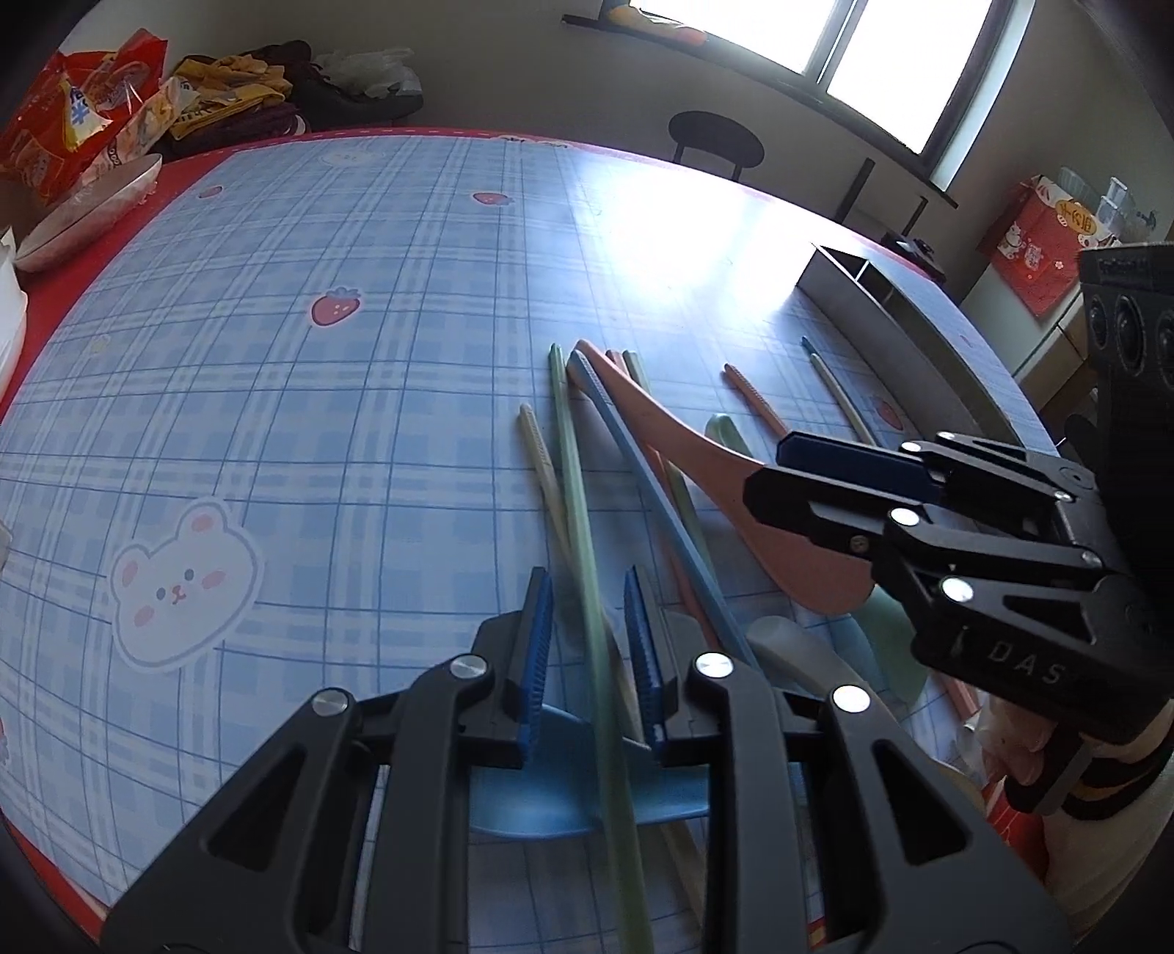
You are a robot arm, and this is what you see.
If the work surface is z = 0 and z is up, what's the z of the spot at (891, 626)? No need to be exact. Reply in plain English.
Its height is 2 centimeters.
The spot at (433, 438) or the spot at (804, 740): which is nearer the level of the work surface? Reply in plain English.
The spot at (433, 438) is lower.
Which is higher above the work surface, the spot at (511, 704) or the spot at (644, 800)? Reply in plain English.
It's the spot at (511, 704).
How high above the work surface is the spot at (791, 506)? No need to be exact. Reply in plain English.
It's 4 centimeters up.
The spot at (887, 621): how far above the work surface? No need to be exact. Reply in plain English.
It's 2 centimeters up.
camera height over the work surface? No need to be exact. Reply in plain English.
The camera is at 13 centimeters.
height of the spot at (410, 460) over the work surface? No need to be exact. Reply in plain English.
It's 0 centimeters up.
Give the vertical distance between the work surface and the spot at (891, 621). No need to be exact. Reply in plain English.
Its height is 2 centimeters.
